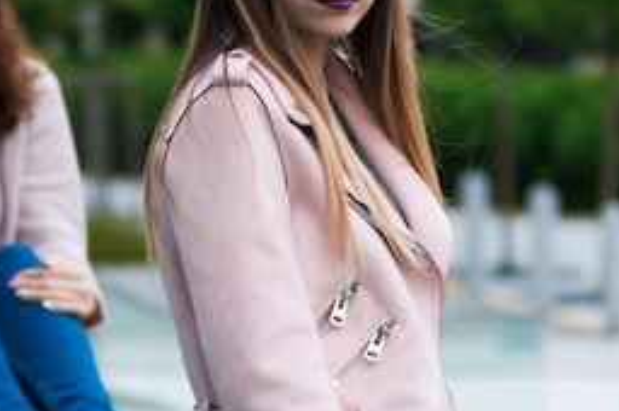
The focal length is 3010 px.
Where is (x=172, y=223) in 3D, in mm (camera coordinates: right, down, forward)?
(-190, 25, 4193)

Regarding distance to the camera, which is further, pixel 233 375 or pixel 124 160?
pixel 124 160

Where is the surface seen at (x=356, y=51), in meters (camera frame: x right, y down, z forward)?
(0.07, -0.23, 4.46)

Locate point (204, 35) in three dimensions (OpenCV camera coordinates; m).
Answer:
(-0.15, -0.24, 4.31)

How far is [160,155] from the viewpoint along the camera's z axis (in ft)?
13.9

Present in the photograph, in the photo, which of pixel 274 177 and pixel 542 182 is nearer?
pixel 274 177

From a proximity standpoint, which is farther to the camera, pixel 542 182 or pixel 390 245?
pixel 542 182

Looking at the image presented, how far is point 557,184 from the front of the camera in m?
33.6

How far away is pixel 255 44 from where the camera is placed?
4253 mm

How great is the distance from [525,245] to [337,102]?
82.1 ft

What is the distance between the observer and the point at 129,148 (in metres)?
29.2

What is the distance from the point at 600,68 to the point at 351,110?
30.9 m

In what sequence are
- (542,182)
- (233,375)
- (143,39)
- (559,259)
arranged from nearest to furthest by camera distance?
(233,375) < (559,259) < (542,182) < (143,39)

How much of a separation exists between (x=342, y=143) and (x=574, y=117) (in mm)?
28668

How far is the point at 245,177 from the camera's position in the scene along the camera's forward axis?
4113mm

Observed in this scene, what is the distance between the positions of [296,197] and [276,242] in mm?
136

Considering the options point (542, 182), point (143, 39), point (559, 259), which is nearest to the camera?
point (559, 259)

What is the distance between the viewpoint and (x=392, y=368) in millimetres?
4167

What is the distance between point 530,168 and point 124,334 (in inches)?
849

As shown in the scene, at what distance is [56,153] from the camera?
624 cm

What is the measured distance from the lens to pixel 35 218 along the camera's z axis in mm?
6170

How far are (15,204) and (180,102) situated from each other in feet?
6.54

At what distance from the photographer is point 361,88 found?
4465mm
